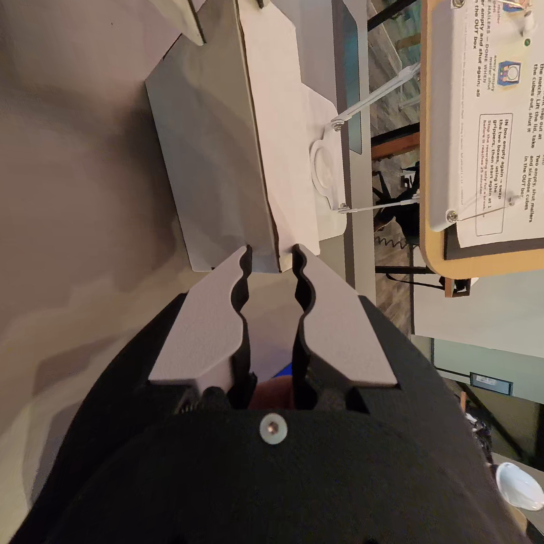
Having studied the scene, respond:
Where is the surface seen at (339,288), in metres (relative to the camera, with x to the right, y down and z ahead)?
(0.029, 0.007, 0.098)

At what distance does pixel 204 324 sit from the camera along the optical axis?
80 millimetres

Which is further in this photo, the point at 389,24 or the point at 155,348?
the point at 389,24

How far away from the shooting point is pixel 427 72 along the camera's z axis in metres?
0.234

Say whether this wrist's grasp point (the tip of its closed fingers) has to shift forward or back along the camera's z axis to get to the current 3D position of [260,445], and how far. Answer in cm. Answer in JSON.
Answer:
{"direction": "back", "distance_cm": 10.5}

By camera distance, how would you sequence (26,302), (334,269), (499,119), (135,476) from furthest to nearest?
(334,269) > (499,119) > (26,302) > (135,476)

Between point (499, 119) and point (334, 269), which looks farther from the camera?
point (334, 269)

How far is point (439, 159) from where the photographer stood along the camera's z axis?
23.7 cm

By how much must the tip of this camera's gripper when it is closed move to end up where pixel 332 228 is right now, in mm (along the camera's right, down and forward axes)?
(107, -63, 255)

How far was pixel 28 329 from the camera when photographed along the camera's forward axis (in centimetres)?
13.4

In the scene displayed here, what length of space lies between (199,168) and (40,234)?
104 mm

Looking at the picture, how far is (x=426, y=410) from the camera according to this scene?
5.7 centimetres

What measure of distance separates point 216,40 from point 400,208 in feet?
7.768

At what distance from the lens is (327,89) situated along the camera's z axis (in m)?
0.391

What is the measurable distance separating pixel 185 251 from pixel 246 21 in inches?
6.13

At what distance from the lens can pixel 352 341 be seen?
75 millimetres

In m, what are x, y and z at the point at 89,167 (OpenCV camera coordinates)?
(-0.123, -0.070, 0.154)

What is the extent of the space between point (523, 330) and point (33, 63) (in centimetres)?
519.7

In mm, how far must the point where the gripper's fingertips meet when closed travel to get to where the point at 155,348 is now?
97

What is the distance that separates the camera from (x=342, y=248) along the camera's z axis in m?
0.453

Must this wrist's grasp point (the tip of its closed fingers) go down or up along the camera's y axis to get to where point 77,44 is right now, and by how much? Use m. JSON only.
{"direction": "up", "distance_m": 0.132}

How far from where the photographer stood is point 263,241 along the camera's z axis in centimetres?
14.4

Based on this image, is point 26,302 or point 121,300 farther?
point 121,300

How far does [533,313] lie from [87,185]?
507.5 cm

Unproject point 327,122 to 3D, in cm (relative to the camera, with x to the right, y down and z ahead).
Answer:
(9.3, -25.2, 38.4)

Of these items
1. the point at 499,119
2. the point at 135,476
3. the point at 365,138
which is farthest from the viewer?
the point at 365,138

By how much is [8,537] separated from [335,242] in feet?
1.485
